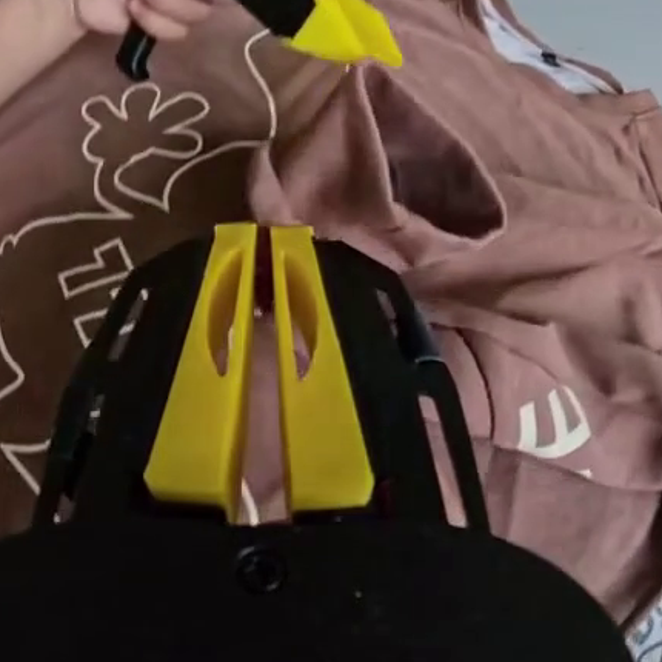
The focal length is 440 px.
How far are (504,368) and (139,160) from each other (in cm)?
27.3

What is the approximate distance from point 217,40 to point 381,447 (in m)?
0.411

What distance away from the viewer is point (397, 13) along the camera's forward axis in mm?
369

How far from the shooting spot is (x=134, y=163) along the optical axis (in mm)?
274

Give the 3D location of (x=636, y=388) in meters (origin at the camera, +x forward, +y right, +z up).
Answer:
(0.238, 0.187, -0.043)

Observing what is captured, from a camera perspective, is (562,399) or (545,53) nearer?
(562,399)

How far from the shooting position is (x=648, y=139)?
324 millimetres

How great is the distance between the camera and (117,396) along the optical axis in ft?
0.236

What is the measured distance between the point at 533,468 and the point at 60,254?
0.985ft

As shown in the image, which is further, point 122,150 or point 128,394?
point 122,150

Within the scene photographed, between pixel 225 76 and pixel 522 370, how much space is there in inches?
12.58

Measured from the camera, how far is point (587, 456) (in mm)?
224

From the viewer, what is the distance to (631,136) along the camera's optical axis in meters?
0.327

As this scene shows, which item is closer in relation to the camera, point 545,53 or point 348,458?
point 348,458

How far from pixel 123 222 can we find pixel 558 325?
278mm

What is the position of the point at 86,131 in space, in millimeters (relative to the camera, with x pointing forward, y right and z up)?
(279, -190, 151)

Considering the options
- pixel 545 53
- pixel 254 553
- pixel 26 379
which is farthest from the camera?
pixel 545 53

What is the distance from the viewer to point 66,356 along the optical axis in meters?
0.216

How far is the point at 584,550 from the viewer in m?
0.206

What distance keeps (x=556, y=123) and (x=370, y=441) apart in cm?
36.5

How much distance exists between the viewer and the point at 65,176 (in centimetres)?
26.1

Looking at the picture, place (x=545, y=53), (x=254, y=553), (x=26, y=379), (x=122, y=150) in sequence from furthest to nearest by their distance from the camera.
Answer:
(x=545, y=53) > (x=122, y=150) > (x=26, y=379) > (x=254, y=553)

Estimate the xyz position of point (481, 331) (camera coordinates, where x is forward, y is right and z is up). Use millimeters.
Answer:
(233, 81, -2)
